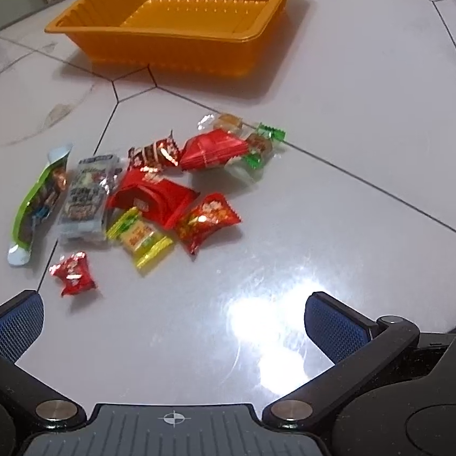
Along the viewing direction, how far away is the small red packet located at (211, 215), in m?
0.286 m
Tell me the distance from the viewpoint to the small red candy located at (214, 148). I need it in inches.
11.5 in
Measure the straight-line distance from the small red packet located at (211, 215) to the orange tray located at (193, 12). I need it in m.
0.343 m
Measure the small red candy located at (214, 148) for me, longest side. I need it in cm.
4.9 cm
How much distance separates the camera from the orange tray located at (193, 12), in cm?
50.4 cm
